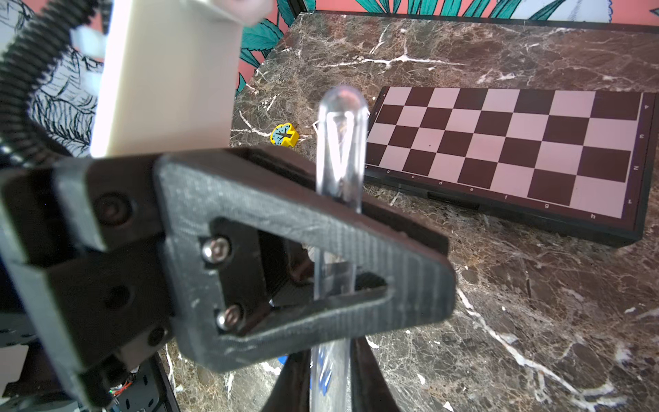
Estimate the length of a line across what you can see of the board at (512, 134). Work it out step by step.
Physical span ≈ 14.8 cm
Edges: (507, 218), (515, 89)
Span in the image = √((515 - 507)² + (218 - 89)²) = 129 px
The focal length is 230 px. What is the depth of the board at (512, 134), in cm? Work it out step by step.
Depth = focal length × physical span / span in the image = 230 × 14.8 / 129 = 26.4 cm
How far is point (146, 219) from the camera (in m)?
0.06
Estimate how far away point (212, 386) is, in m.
0.32
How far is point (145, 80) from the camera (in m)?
0.07
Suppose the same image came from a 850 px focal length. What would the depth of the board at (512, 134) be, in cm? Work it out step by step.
Depth = focal length × physical span / span in the image = 850 × 14.8 / 129 = 97.5 cm
